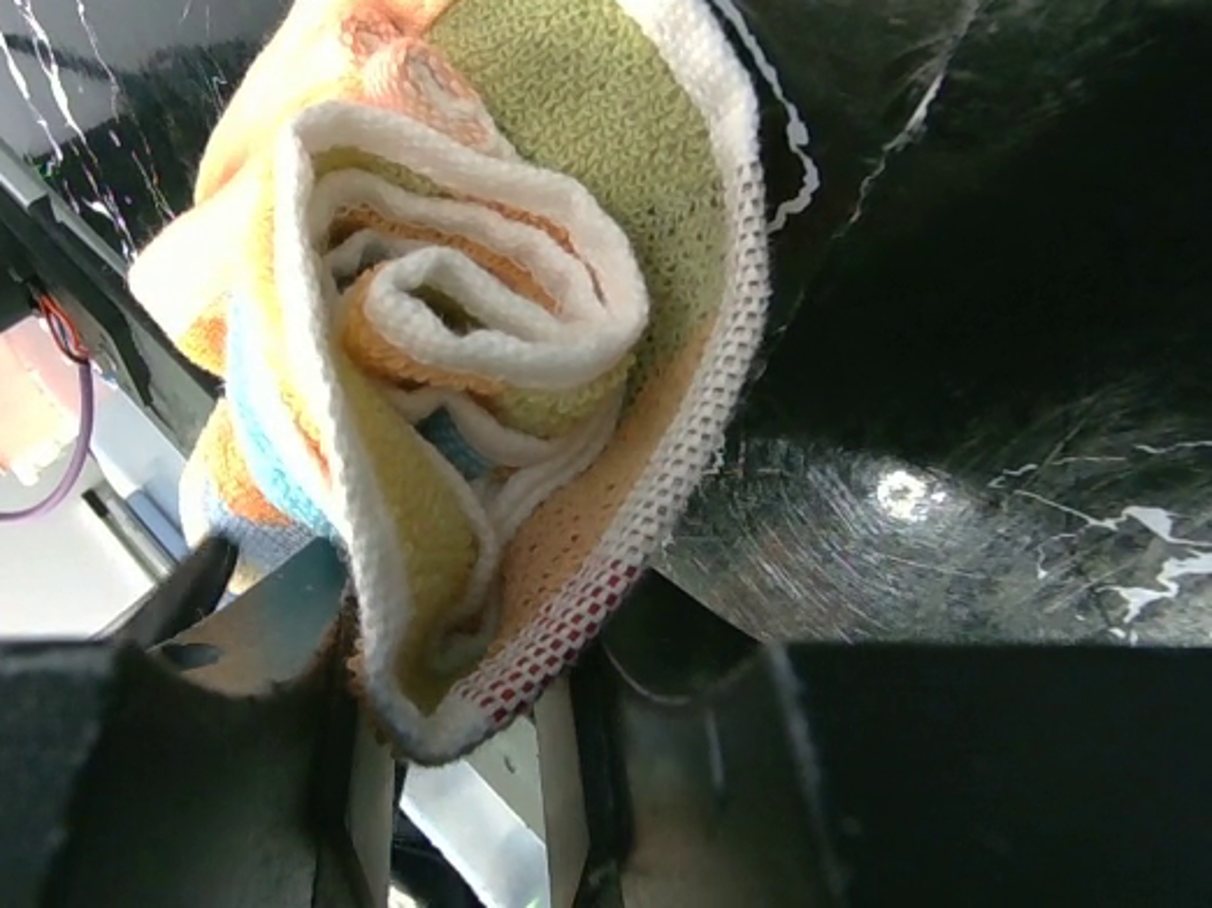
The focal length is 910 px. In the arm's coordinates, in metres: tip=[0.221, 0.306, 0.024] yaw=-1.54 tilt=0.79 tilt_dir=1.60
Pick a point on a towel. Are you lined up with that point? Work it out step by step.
Towel: at (465, 258)
Spot straight below the gripper: (542, 415)
Offset right in the image ~ 0.011 m, ignoring height (the point only appears left of the landing spot because of the viewpoint)
Offset up in the image ~ 0.064 m
Image right, in the arm's axes = (cos(yaw), sin(yaw)) = (cos(-1.54), sin(-1.54)) = (0.031, -1.000)
Image up, in the arm's axes = (-sin(yaw), cos(yaw)) = (1.000, 0.031)
Move = offset right * image right + offset up * image up = 0.011 * (0.031, -1.000) + 0.064 * (1.000, 0.031) = (0.064, -0.009) m
Target = tip + move = (0.221, 0.306) + (0.064, -0.009) = (0.285, 0.297) m
Distance to move = sqrt(0.064**2 + (-0.009)**2) = 0.065 m
Lined up (within 0.02 m)? 0.065 >= 0.02, so no
